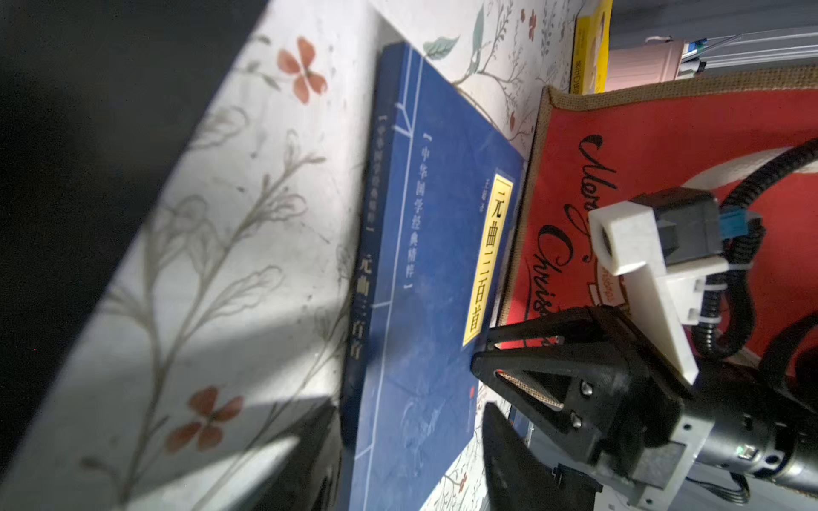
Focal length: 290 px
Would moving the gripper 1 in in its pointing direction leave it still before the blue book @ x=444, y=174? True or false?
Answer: True.
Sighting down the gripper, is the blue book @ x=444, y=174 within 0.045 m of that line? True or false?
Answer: False.
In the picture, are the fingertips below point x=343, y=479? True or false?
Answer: False.
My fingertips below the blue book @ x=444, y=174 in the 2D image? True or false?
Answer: True.
